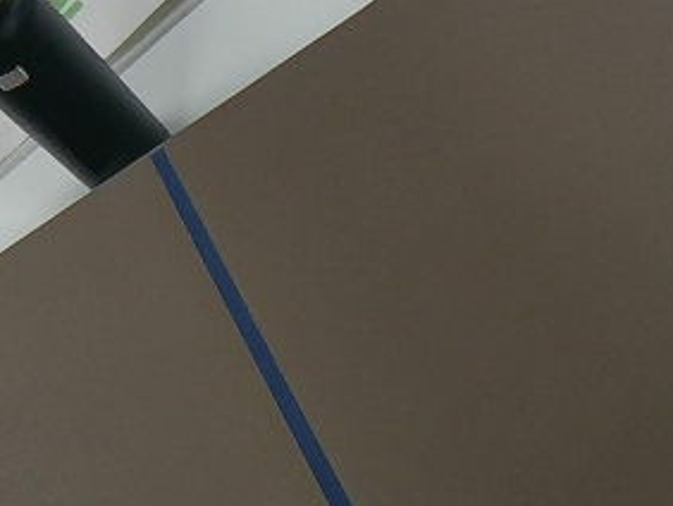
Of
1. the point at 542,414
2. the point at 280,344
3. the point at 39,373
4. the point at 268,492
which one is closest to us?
the point at 542,414

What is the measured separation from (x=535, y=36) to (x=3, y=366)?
364mm

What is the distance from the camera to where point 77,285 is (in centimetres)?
67.5

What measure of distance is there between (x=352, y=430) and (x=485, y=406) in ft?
0.233

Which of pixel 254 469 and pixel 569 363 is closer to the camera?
pixel 569 363

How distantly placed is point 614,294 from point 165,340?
0.252 metres

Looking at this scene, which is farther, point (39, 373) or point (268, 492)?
point (39, 373)

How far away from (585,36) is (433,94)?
0.300 feet

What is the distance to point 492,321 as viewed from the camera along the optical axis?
0.565 m

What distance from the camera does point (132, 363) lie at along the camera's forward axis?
635 millimetres

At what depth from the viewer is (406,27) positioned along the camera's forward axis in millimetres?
673

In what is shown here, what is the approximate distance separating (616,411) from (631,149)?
146mm

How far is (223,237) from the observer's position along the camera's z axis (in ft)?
2.137

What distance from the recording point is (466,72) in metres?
0.641

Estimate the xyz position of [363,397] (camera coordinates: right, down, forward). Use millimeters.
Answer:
(14, 75, 572)

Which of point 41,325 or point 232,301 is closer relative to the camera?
point 232,301

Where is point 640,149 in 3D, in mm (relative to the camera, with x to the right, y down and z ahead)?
(160, -55, 578)

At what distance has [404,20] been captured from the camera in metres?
0.675

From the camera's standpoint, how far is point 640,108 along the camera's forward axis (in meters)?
0.589

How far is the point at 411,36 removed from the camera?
668 millimetres

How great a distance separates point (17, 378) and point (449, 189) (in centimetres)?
27.4

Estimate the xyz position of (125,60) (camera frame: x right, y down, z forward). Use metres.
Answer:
(-0.163, -0.149, 0.891)

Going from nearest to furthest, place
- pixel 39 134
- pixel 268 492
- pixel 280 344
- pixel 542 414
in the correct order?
pixel 542 414 < pixel 268 492 < pixel 280 344 < pixel 39 134
